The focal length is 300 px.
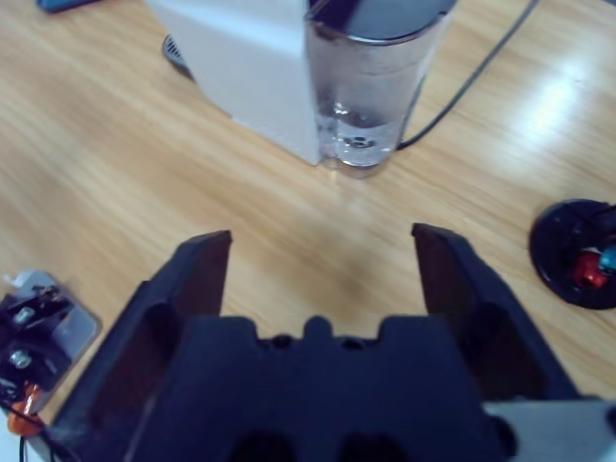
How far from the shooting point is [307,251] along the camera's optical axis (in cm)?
31.0

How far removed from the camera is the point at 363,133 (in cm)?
26.4

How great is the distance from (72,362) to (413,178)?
40.2 cm

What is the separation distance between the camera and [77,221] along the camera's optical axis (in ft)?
1.154

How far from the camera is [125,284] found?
1.050 ft

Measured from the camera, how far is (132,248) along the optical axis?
333 mm

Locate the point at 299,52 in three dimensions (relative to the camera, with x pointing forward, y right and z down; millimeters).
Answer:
(204, -6, -119)

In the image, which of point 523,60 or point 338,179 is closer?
point 338,179

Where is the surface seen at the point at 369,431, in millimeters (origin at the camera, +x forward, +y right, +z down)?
(40, 9, 29)

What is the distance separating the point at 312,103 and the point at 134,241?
245 mm

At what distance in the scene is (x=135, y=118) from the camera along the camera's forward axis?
391mm

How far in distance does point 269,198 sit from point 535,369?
0.983 ft

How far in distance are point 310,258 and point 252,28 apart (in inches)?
7.83

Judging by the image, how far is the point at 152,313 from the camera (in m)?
0.075

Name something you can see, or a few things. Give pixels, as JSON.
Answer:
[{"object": "water tank", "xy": [373, 84]}, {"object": "black cable", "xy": [477, 71]}]

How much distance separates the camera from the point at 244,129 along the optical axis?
0.368 metres

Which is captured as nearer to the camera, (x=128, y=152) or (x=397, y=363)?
(x=397, y=363)

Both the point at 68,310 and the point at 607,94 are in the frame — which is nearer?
the point at 68,310
